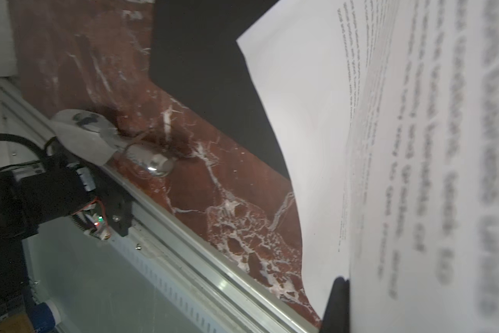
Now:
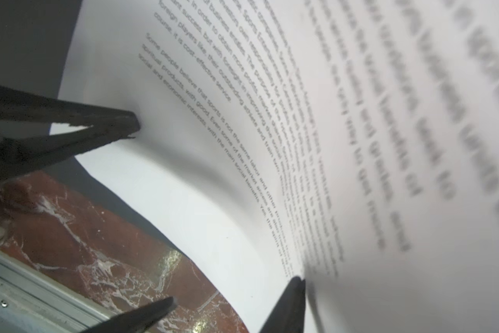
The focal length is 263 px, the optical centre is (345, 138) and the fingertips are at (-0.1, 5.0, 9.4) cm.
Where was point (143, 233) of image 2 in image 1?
[271, 170]
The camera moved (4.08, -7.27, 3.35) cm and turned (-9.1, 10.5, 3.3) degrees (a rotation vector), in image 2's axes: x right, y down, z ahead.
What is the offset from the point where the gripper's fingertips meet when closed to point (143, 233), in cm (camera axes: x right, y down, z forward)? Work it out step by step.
In image 1: (271, 170)
Lens distortion: small
With the camera's turn undone = (271, 170) rotated by (9.1, -10.5, -3.3) degrees = (217, 135)
Disparity in y = 135 − 233 = -98 px
Pixels from centre = 135 − 138 = -3 px
Depth = (focal length × move down − pixels from centre × move ahead) ÷ disparity = (263 × (-7.27) − (-3) × 3.35) ÷ (-98) = (-1912.01 − (-10.05)) ÷ (-98) = -1901.96 ÷ (-98) = 19.4 cm
Right of the camera ≈ -15.0 cm
Down from the camera ≈ 6.5 cm
Offset = (right, down, depth) − fingertips = (-15.0, 6.5, 19.4) − (-0.1, 5.0, 9.4) = (-14.9, 1.5, 10.0) cm
Would the fingertips close on that exact spot? no
